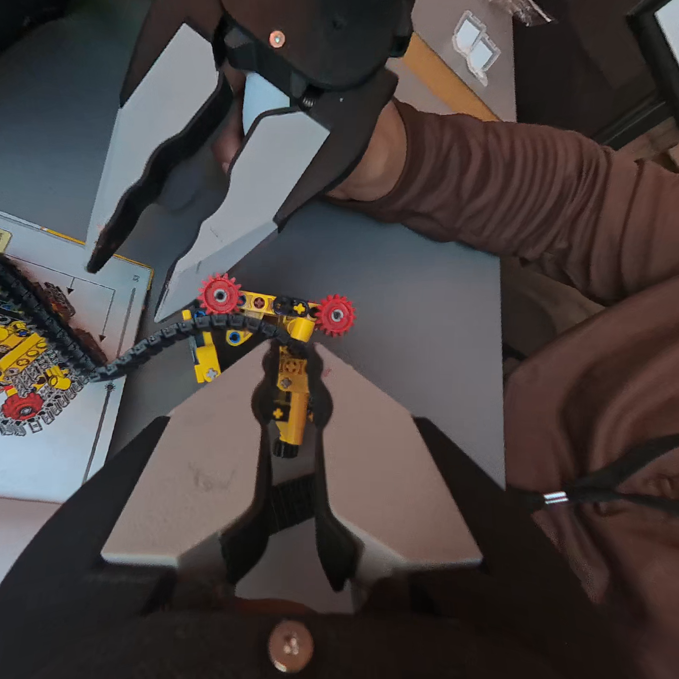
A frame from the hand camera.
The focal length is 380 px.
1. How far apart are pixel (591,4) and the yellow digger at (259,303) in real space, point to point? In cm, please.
Approx. 123.8 centimeters.
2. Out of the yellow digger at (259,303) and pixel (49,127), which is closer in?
The yellow digger at (259,303).
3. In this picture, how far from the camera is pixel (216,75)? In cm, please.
Approx. 15.3 centimeters.
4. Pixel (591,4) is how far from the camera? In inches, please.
Approx. 39.2 inches.
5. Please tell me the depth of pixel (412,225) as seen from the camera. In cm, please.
Approx. 34.1 centimeters.
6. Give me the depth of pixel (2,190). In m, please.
Approx. 0.164 meters.
